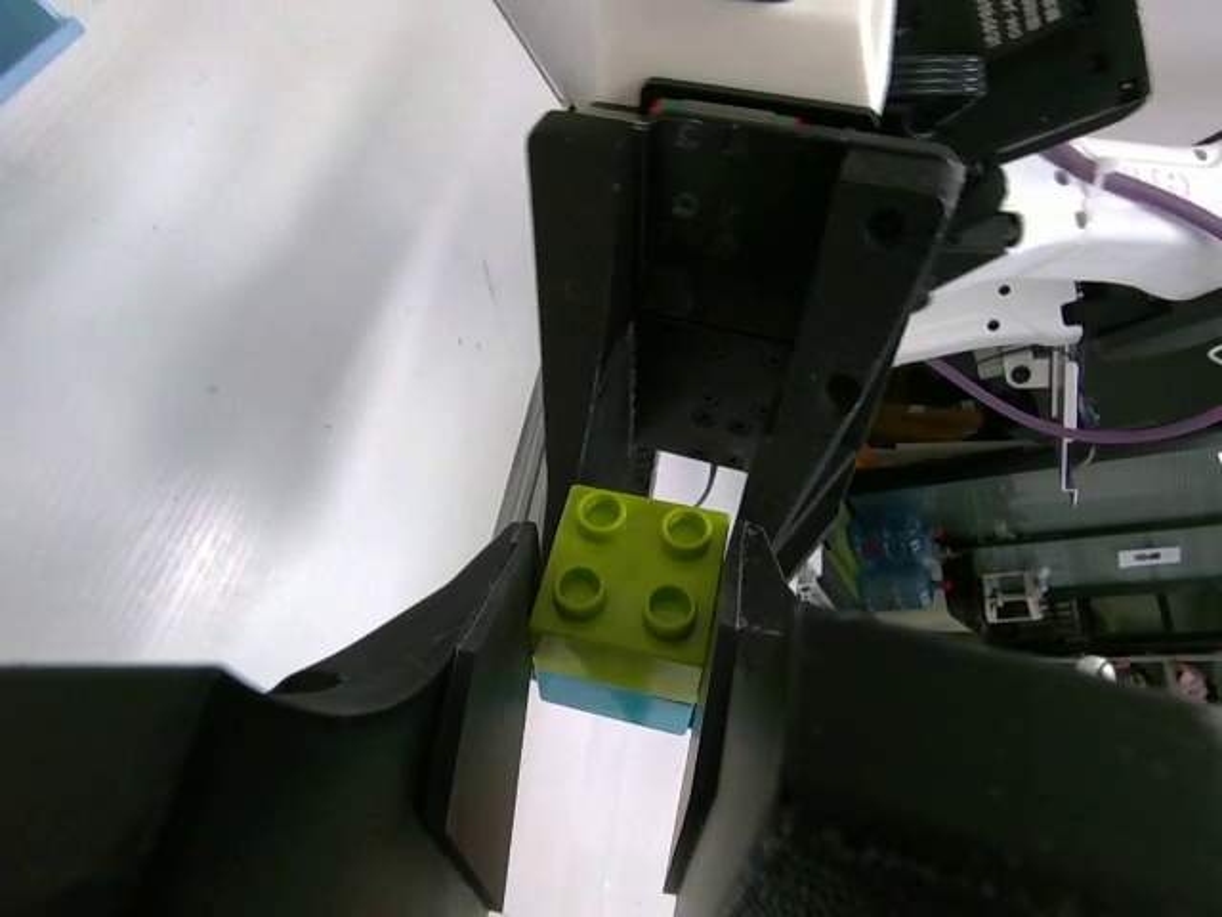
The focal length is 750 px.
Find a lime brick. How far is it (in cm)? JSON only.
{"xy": [621, 619], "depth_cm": 12.3}
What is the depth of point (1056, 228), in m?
0.303
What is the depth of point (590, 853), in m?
0.512
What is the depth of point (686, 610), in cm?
12.4
